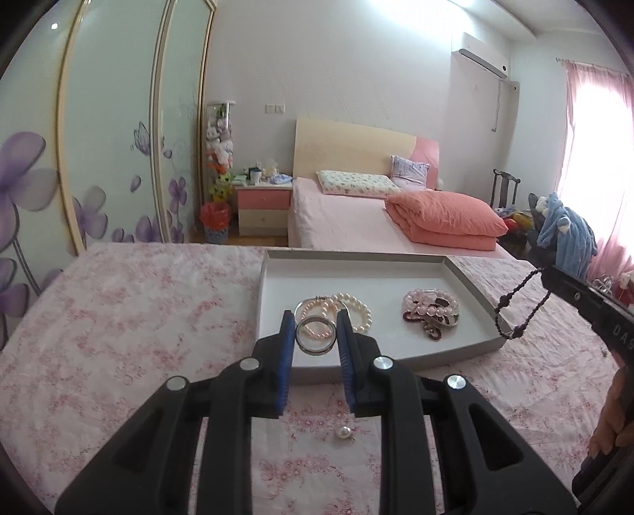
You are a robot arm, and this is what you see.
[INFO] the nightstand camera depth: 1.9 m
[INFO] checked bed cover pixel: Can't see any checked bed cover
[INFO] the folded orange quilt z-depth: 1.2 m
[INFO] pink floral cover pixel: <119, 317>
